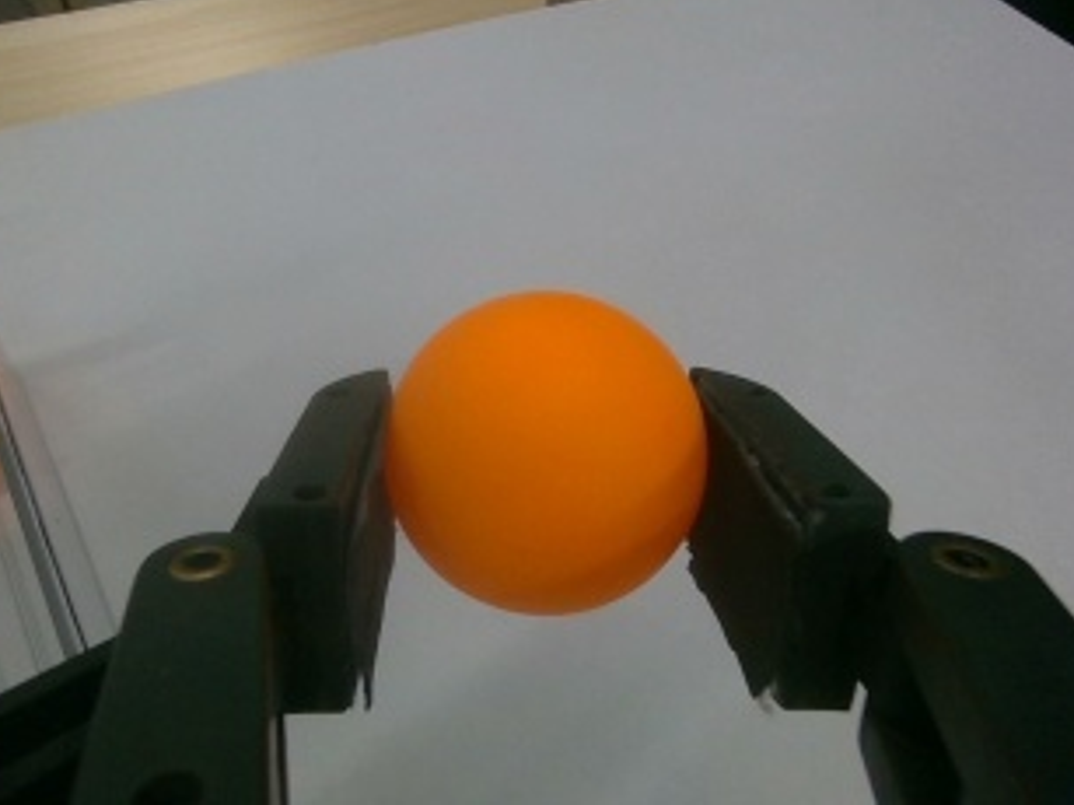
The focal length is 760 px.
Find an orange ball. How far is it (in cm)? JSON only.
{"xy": [543, 467], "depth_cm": 7.0}
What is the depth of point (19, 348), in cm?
23.0
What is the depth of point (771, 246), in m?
0.311
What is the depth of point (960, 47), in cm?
43.4
